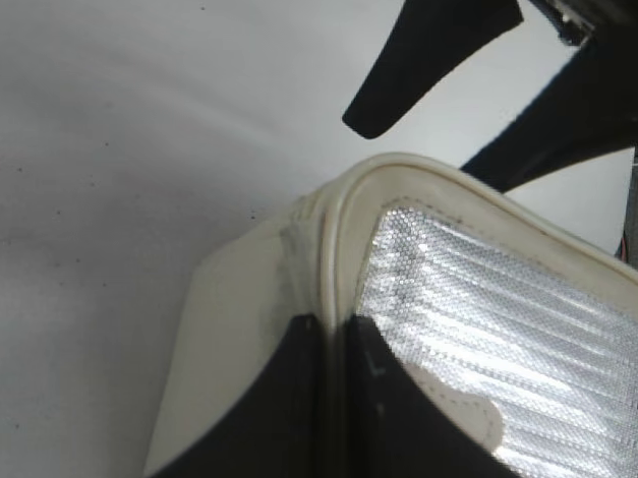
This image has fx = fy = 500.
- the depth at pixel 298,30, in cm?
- Around 29.8 centimeters.
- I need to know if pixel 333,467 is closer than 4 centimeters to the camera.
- nope
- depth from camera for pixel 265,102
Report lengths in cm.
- About 28.4 centimeters from the camera.
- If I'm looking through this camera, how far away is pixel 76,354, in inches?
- It's about 9.3 inches away.
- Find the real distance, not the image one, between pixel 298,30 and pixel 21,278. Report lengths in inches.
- That's roughly 7.9 inches.
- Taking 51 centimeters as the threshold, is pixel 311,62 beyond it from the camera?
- nope
